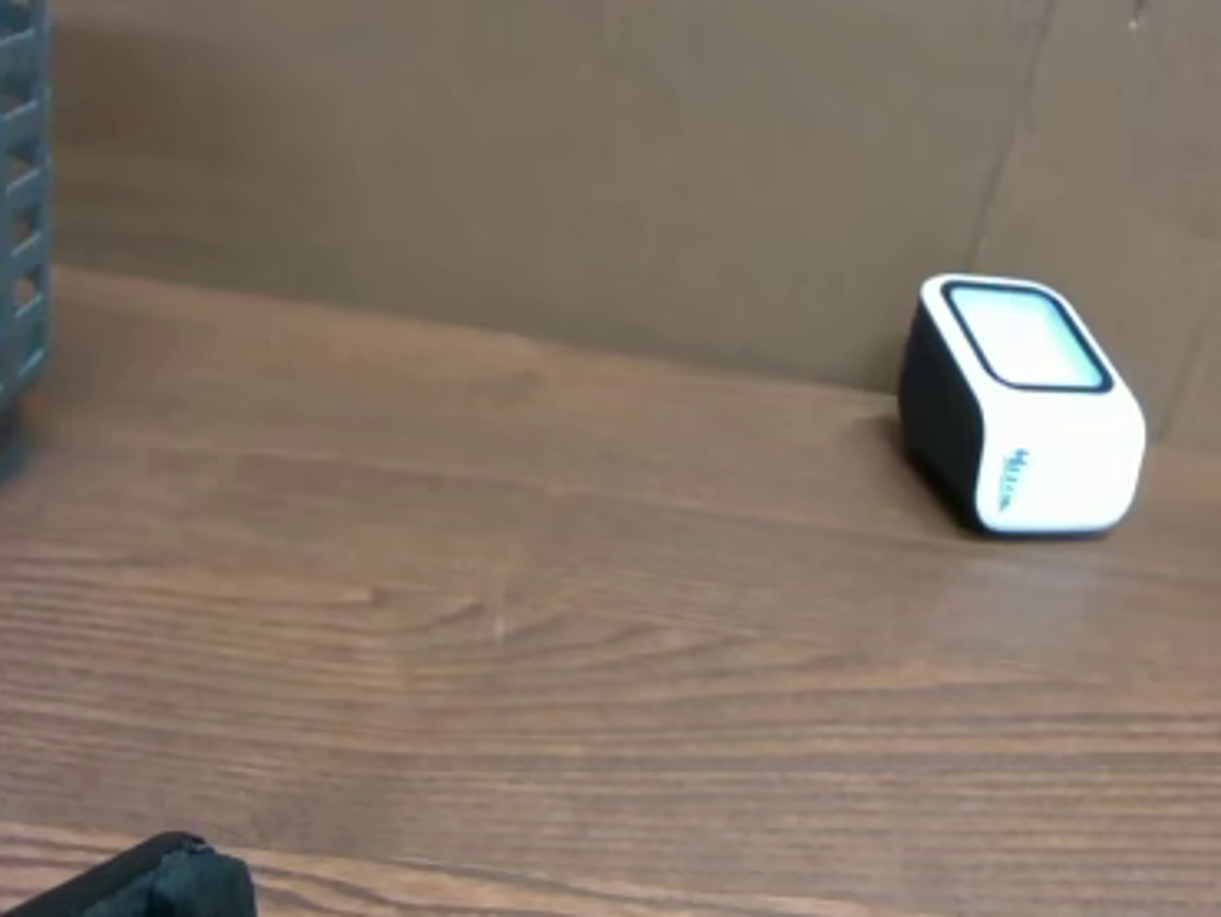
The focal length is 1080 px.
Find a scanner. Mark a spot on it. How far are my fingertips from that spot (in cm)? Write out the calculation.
Where the fingertips would meet: pixel (737, 896), depth ≈ 9.5 cm
Scanner: pixel (1021, 407), depth ≈ 48.1 cm
Forward = object depth − fingertip depth = 48.1 − 9.5 = 38.6 cm
Right of the fingertips ≈ 12.3 cm
Down from the fingertips ≈ -8.3 cm
Distance = √(forward² + right² + down²) = √(38.6² + 12.3² + (-8.3)²) = 41.4 cm
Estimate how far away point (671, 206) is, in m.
0.583
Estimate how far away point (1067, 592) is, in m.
0.474
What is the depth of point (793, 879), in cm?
31.1
